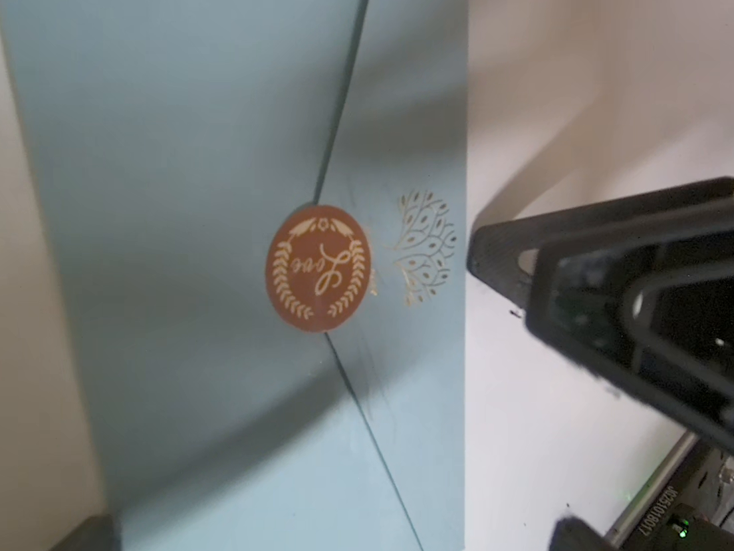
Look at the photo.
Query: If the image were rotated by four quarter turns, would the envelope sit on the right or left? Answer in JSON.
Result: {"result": "left"}
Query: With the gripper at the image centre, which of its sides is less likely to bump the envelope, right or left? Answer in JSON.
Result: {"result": "right"}
